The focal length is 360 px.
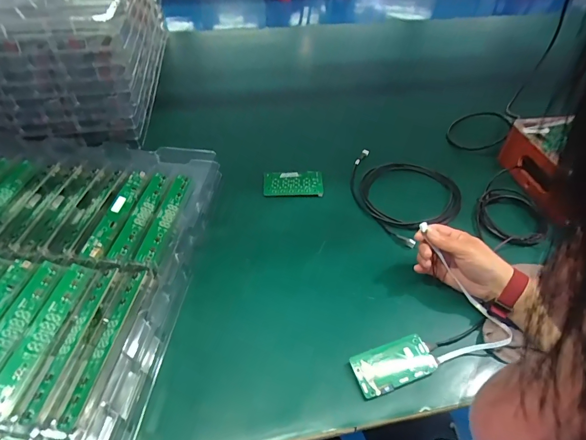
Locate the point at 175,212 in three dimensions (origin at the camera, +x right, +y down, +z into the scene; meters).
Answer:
(-0.175, -0.012, 0.532)

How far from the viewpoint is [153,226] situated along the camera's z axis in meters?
0.51

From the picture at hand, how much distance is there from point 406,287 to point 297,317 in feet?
0.54

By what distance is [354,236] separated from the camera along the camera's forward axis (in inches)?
22.89

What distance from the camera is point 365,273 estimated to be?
0.54 m

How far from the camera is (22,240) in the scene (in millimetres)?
485

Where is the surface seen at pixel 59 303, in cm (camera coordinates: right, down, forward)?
(-27.7, 9.9, 42.3)

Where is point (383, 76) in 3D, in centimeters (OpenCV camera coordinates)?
(23.3, -37.0, 91.9)

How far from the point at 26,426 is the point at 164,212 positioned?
0.29m

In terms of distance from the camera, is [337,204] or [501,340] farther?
[337,204]

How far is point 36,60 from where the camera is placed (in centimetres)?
58.2

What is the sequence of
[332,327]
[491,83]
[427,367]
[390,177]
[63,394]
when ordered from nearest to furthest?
[63,394] → [427,367] → [332,327] → [390,177] → [491,83]

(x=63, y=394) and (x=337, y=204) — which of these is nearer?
(x=63, y=394)

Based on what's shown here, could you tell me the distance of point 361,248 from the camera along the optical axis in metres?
0.57

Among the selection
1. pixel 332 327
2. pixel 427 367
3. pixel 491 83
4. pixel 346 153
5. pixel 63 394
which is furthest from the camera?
pixel 346 153

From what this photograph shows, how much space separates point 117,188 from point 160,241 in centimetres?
13.5

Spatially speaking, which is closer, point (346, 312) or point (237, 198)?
point (346, 312)

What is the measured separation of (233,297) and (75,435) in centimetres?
23.9

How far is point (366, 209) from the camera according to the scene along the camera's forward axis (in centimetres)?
61.1

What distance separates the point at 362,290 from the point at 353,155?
2.486 ft

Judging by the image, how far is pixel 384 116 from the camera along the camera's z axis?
110.8 centimetres

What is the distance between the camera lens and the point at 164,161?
61.5 cm

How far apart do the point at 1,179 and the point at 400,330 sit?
646mm
